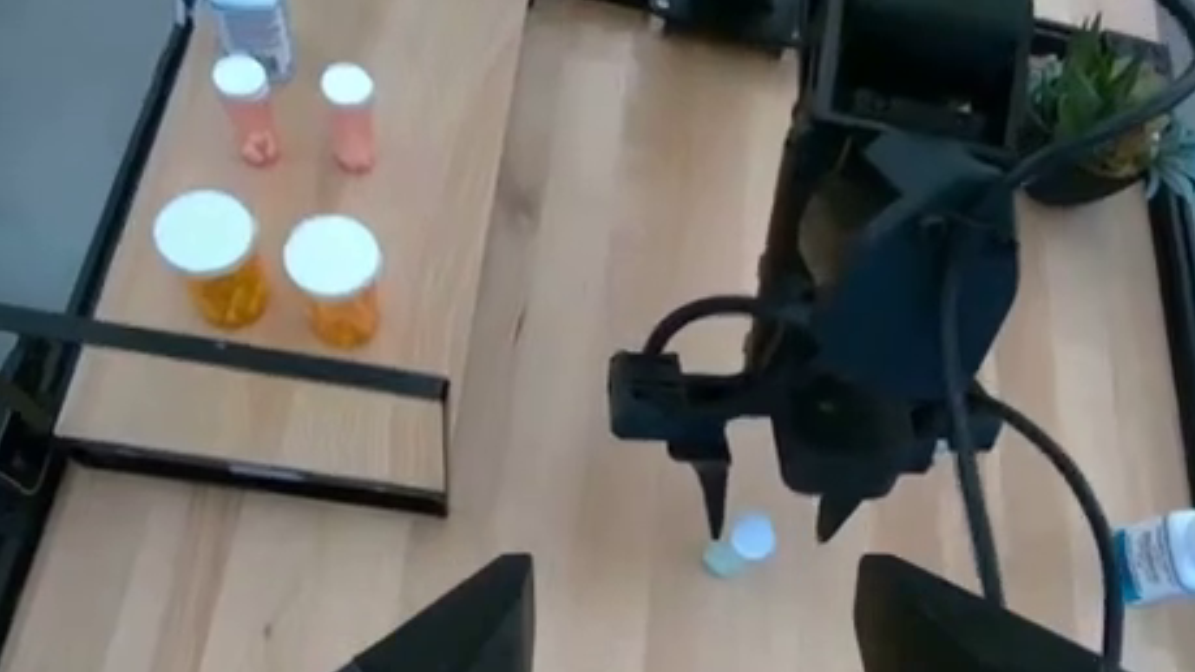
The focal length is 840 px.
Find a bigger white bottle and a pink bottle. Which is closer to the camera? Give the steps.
Bigger white bottle: at (1185, 553), depth ≈ 49.7 cm
Pink bottle: at (235, 74), depth ≈ 43.4 cm
Comparison: 43.4 < 49.7
Closer: pink bottle
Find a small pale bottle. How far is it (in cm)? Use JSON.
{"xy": [745, 545], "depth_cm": 45.4}
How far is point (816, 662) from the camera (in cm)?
49.8
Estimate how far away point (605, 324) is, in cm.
54.9
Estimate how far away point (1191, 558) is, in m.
0.496
